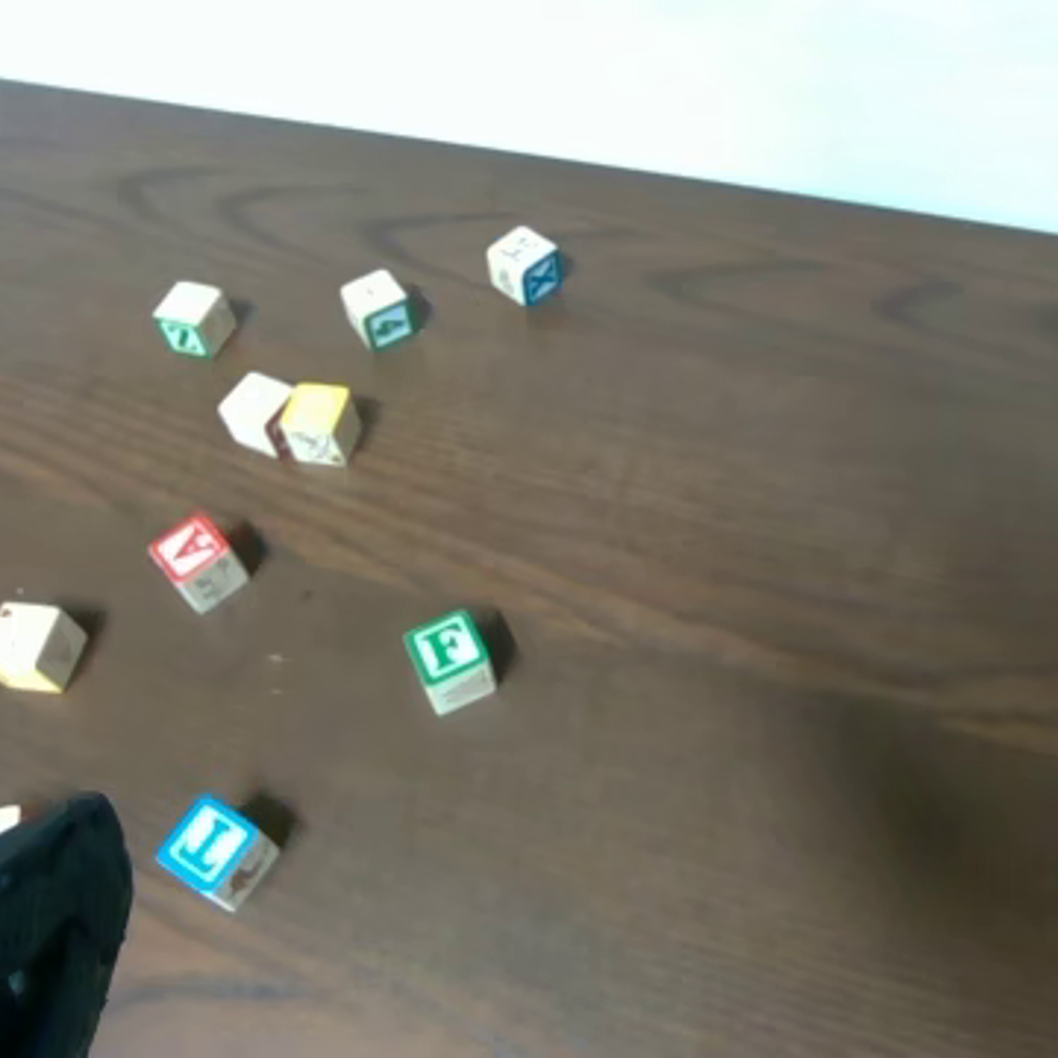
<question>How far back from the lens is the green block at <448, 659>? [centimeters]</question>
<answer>41 centimeters.</answer>
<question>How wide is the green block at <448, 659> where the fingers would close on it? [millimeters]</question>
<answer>33 millimeters.</answer>
